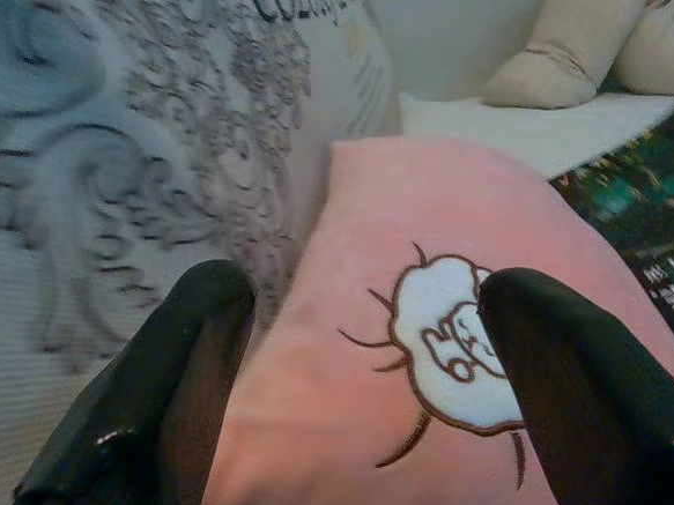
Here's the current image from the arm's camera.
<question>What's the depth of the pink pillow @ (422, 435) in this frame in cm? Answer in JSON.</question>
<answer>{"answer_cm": 16.7}</answer>
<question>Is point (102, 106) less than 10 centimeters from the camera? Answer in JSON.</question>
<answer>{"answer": false}</answer>
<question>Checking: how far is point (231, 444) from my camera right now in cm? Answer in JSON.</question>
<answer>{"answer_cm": 16.6}</answer>
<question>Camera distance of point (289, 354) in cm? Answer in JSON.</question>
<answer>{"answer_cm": 19.4}</answer>
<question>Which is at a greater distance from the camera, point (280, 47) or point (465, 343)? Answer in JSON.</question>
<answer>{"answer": "point (280, 47)"}</answer>
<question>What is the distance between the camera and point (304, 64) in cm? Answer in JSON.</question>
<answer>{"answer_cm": 39.0}</answer>
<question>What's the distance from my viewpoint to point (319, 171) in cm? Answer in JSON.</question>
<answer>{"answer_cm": 39.0}</answer>
